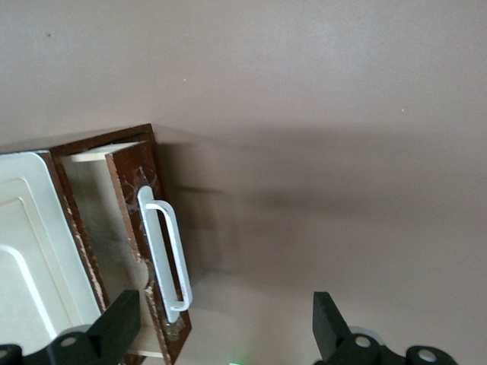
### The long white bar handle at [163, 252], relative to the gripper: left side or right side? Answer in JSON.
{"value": "left"}

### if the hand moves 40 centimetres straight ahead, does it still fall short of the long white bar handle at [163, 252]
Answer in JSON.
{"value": false}

